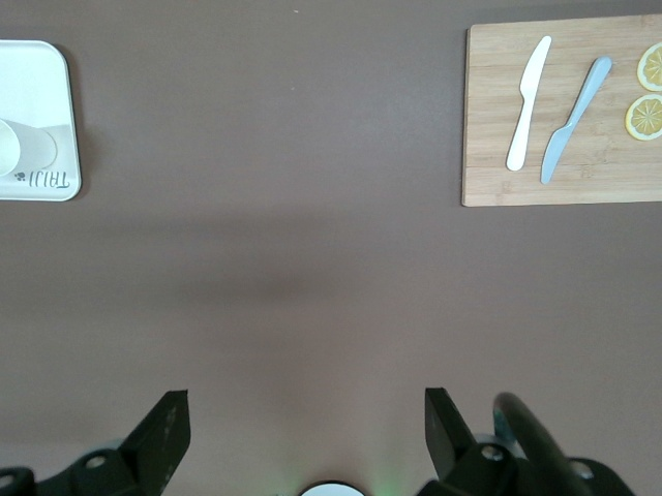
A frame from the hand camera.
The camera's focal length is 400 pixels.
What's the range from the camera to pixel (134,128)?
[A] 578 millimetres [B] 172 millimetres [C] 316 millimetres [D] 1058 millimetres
A
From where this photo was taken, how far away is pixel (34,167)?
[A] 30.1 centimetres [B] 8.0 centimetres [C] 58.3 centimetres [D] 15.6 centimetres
C
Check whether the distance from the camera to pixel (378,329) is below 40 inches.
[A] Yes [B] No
A
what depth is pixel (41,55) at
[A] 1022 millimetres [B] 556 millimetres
B
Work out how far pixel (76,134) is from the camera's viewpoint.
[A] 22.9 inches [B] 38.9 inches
A
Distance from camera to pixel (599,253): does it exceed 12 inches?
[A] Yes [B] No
A
